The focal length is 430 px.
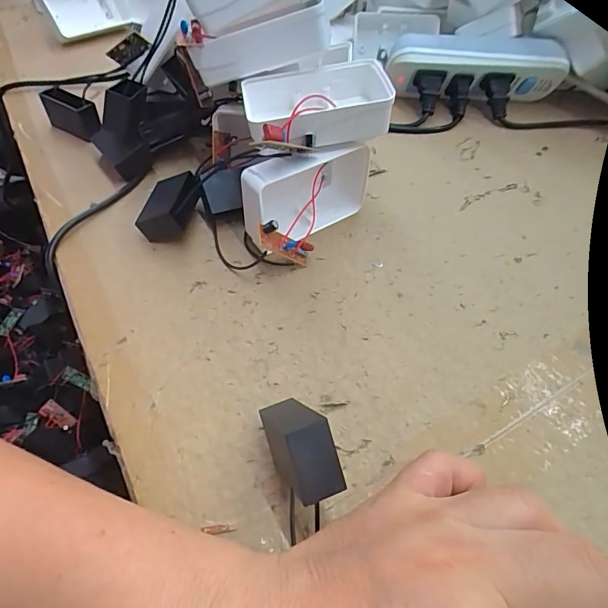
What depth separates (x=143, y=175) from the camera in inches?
13.42

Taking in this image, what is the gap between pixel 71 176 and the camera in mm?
338

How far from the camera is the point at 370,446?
0.212 m

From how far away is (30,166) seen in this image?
34.3 cm

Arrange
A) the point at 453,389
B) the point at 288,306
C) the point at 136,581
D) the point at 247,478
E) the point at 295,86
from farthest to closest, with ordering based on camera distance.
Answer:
the point at 295,86 > the point at 288,306 > the point at 453,389 > the point at 247,478 > the point at 136,581

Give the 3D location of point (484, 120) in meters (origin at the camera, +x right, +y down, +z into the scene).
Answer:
(0.176, -0.178, 0.422)

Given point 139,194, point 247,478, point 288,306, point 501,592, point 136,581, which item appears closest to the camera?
point 501,592

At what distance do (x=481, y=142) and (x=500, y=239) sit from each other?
0.137 m

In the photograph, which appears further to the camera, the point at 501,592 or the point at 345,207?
the point at 345,207

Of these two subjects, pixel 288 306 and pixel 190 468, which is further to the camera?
pixel 288 306

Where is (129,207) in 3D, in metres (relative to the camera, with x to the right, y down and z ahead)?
(-0.129, -0.071, 0.322)

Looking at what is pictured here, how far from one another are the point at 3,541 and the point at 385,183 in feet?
1.049

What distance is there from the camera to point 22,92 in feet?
1.374

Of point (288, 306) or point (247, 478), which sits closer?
point (247, 478)

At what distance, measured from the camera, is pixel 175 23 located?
11.25 inches

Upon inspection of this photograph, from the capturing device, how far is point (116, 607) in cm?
12.7

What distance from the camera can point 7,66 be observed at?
453 mm

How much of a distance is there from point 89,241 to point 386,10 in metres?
0.403

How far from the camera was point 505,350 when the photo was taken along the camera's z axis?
0.253 metres

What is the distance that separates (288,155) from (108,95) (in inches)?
5.49

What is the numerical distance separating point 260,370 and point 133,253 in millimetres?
125

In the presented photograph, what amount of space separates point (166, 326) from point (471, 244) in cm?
21.6

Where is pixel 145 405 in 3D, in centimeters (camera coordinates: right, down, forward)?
(-8.0, 5.1, 21.8)
